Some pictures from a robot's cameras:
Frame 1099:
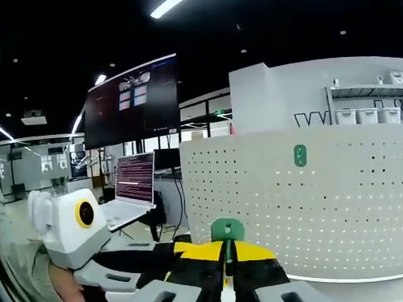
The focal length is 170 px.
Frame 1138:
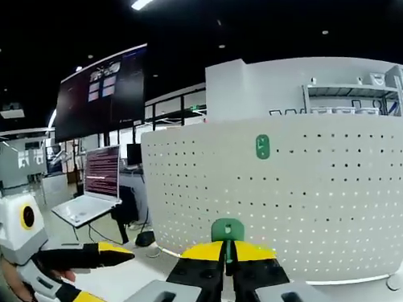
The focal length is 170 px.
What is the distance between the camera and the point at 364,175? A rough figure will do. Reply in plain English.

Estimated at 19 centimeters.

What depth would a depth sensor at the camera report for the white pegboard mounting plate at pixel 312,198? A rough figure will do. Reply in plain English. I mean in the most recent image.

25 centimeters from the camera.

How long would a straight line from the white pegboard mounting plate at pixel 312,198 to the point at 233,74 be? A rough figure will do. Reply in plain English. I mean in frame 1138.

Around 290 centimeters, point to point.

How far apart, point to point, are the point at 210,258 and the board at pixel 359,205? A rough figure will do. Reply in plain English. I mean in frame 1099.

Best guess: 33 centimeters.

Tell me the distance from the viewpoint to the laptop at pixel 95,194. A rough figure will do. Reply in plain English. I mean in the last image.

The depth is 71 centimeters.

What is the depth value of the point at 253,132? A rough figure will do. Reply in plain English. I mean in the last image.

Roughly 30 centimeters from the viewpoint.

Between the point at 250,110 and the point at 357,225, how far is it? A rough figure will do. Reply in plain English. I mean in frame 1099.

Straight line: 275 centimeters.

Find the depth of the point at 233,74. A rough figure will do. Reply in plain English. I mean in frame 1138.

Maybe 274 centimeters.

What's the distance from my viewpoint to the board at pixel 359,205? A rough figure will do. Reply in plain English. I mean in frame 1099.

Approximately 21 centimeters.

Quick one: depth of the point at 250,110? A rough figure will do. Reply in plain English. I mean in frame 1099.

The camera is 277 centimeters from the point at 250,110.

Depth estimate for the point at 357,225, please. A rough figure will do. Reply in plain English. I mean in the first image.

About 21 centimeters.

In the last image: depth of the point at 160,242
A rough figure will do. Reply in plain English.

The point at 160,242 sits about 48 centimeters away.

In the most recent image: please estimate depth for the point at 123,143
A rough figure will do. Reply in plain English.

Close to 516 centimeters.

